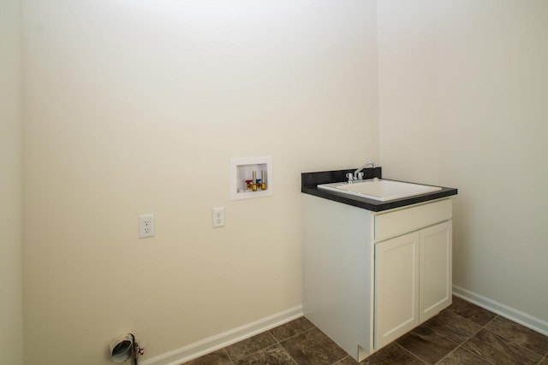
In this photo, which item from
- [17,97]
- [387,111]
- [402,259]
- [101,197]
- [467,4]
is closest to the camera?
[17,97]

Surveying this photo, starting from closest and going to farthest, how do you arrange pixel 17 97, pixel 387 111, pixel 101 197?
pixel 17 97 < pixel 101 197 < pixel 387 111

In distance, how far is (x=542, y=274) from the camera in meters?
1.75

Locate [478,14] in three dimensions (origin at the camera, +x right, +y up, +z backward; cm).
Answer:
(132, 109, -188)

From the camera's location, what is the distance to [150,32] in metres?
1.43

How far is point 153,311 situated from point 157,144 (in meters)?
0.86

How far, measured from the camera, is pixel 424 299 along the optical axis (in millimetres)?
1743

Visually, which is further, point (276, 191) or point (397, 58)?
point (397, 58)

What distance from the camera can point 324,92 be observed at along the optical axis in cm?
204

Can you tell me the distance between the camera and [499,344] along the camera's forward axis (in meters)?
1.66

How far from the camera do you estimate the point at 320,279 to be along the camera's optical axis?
184 cm

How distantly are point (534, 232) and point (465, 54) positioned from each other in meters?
1.22

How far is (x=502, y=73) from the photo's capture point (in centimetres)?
181

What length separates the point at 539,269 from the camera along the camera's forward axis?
1.77m

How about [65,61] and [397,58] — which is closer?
[65,61]

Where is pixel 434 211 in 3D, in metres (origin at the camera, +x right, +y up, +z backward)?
(0.97, -0.18, -1.77)

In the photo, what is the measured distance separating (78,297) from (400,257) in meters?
1.61

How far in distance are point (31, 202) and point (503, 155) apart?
2.56 metres

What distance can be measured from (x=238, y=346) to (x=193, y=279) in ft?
1.68

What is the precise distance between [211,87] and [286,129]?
0.54 m

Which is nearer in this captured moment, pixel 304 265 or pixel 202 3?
pixel 202 3

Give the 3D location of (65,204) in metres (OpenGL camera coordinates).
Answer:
(-0.92, -0.10, -1.29)

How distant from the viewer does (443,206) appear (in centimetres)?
183
